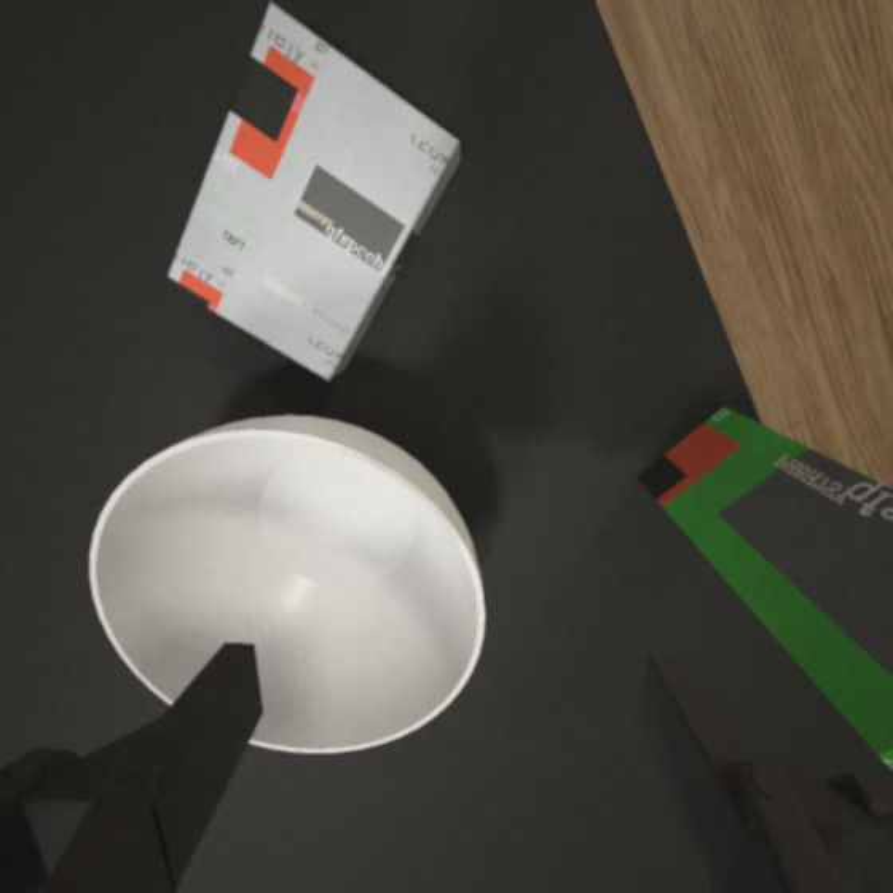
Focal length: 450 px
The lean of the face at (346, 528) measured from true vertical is 90 deg.
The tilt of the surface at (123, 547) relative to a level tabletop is 83 deg.
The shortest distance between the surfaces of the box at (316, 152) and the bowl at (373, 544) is 1.5 centimetres.
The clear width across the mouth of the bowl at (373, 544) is 13.3 centimetres.
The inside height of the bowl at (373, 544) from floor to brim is 6.4 centimetres.
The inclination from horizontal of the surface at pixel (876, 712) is 90 deg.
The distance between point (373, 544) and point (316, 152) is 16.1 centimetres.
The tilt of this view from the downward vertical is 21 deg.
